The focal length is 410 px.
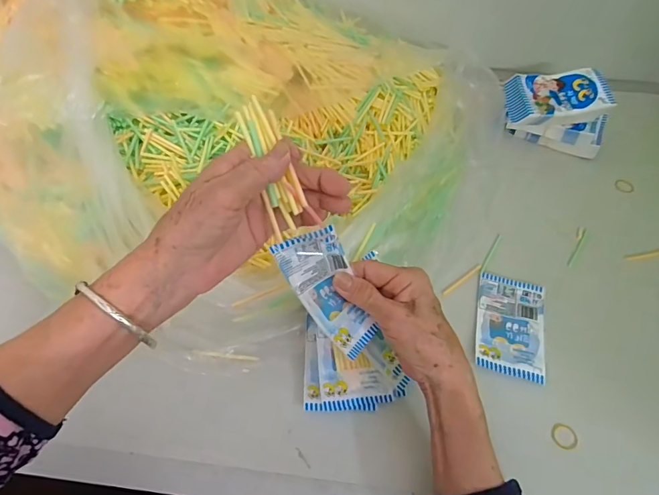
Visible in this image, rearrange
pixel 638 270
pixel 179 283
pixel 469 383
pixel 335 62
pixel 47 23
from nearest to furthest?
pixel 179 283
pixel 469 383
pixel 47 23
pixel 638 270
pixel 335 62

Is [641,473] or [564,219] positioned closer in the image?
[641,473]

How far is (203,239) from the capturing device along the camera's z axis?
0.821ft

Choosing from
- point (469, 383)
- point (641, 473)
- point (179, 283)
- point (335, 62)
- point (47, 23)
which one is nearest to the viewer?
point (179, 283)

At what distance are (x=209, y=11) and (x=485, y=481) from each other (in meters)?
0.593

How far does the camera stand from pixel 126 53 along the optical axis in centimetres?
47.3

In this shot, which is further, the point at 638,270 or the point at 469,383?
the point at 638,270

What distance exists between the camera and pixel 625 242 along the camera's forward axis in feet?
1.547

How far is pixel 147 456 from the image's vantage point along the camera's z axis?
0.349 m

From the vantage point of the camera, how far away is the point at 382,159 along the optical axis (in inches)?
19.26

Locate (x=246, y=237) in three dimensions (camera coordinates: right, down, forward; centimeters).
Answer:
(-6.0, -0.7, 29.6)

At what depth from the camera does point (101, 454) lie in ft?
1.125

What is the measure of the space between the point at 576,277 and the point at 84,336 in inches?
18.52

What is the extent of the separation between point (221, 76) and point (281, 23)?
4.48 inches

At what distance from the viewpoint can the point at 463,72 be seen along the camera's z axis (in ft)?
1.799

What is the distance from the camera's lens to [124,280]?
9.98 inches

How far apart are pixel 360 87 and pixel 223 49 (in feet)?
0.593

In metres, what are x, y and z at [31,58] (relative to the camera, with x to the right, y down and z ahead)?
(-0.281, -0.178, 0.382)

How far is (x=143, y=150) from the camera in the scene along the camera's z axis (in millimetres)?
447

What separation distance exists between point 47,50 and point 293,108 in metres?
0.259

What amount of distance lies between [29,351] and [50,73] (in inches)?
11.17

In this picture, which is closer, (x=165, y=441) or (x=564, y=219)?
(x=165, y=441)

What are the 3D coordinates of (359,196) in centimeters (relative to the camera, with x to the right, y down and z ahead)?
(3.4, -5.8, 45.9)
